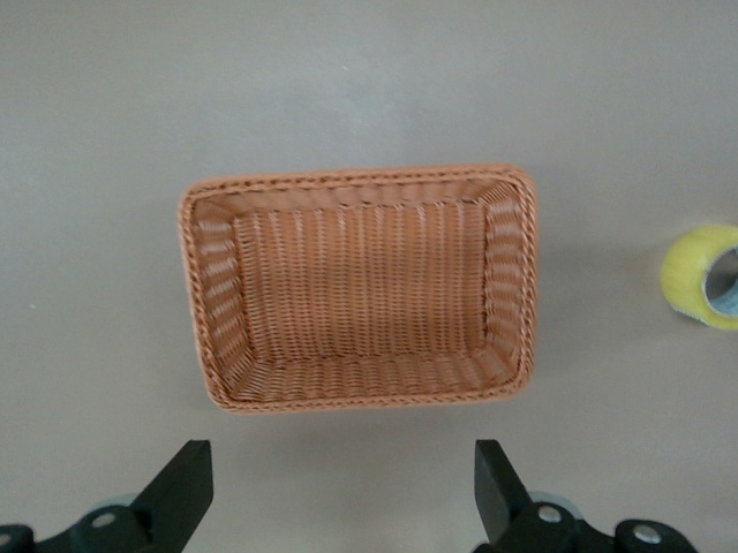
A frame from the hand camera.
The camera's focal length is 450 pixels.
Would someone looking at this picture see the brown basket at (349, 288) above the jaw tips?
yes
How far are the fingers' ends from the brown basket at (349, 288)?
34.2 cm
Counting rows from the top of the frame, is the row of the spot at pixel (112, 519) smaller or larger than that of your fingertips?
larger
